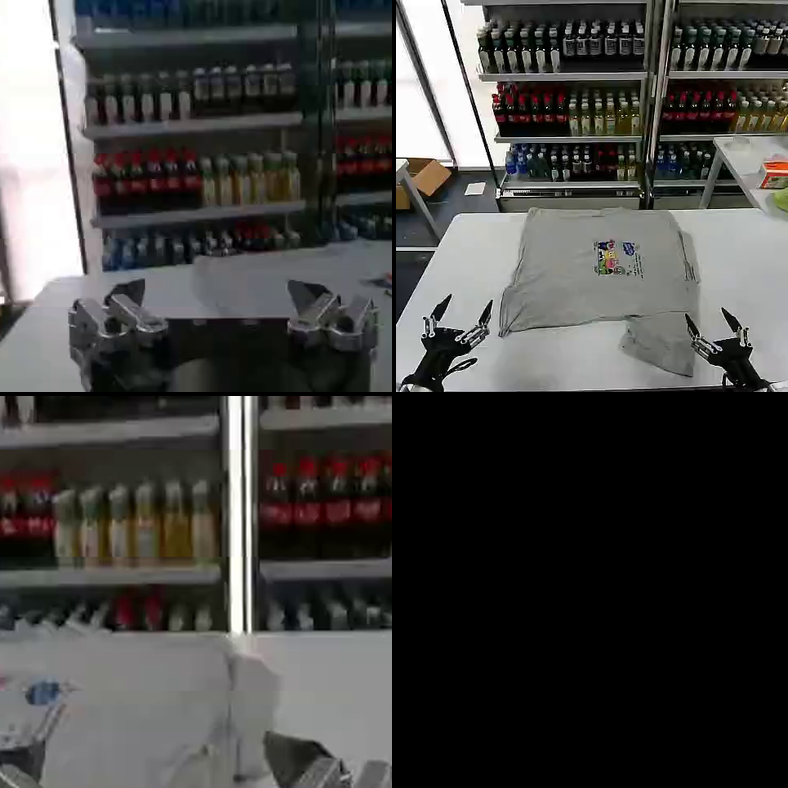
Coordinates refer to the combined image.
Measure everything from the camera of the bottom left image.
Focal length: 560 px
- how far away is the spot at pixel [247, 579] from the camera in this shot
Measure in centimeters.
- 132.1cm
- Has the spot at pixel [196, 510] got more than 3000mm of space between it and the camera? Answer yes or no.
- no
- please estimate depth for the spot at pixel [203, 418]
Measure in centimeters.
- 138.5cm
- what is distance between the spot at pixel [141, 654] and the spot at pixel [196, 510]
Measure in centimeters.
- 83.7cm
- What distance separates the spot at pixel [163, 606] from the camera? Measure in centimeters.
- 157.2cm
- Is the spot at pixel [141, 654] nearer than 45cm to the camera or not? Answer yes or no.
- no
